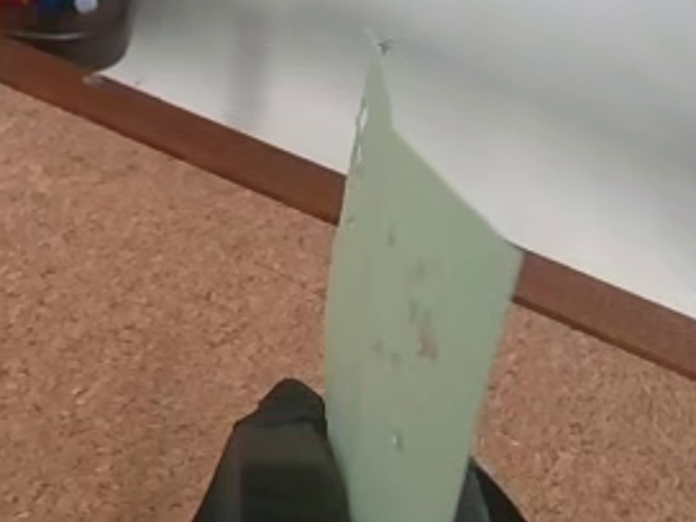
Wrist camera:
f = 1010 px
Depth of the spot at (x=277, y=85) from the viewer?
0.316 m

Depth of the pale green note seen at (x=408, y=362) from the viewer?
0.068 m

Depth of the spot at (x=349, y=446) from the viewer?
0.077 m

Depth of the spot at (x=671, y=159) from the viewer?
0.323 m

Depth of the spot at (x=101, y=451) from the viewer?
0.176 m

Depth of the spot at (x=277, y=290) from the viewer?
0.219 m

